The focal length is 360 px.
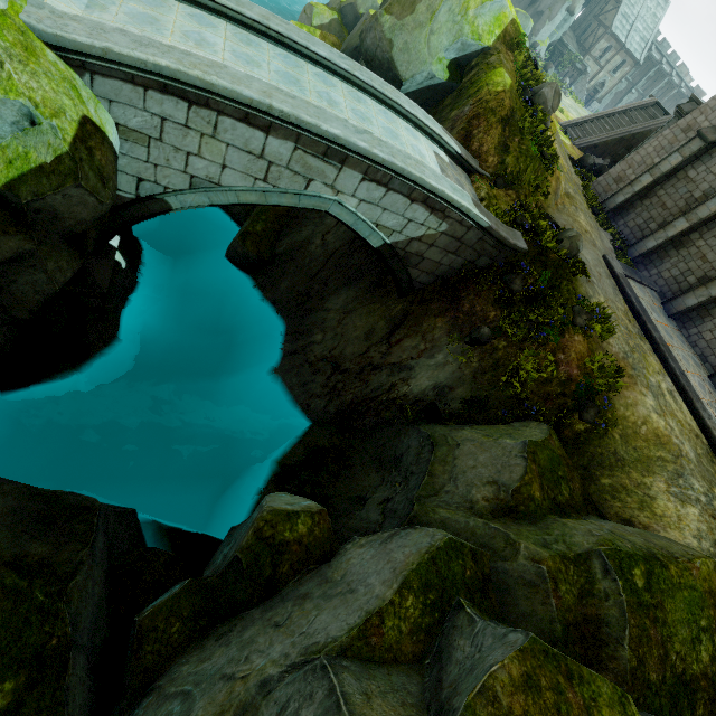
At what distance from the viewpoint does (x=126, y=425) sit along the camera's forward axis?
486 inches

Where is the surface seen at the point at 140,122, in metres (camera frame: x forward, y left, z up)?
(6.51, 3.96, 4.28)

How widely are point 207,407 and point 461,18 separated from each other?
618 inches

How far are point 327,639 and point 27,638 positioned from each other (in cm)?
403

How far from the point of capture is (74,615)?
5.30 m

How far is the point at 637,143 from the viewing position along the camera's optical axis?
2834cm

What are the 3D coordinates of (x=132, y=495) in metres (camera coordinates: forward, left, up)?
(11.20, 7.05, -4.29)

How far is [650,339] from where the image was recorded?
12641 millimetres

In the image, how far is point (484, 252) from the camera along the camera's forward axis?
10.8 m

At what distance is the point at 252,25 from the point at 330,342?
28.3 feet

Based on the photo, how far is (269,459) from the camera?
12258 mm

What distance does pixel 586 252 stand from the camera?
1354 cm

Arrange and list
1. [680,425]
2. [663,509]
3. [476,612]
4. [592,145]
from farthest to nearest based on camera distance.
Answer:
[592,145] > [680,425] > [663,509] > [476,612]

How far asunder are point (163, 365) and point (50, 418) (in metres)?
3.75

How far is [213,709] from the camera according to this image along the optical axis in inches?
176

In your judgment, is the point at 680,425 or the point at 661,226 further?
the point at 661,226

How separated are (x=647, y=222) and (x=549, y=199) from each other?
658 centimetres

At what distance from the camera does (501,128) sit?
39.7 feet

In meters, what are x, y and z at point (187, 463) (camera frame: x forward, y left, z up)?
(12.63, 6.02, -3.73)

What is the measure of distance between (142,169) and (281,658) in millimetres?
8916

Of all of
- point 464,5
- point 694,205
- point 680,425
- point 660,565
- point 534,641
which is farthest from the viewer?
point 694,205

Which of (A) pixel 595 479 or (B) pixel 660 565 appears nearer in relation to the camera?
(B) pixel 660 565

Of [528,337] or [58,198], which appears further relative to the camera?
[528,337]
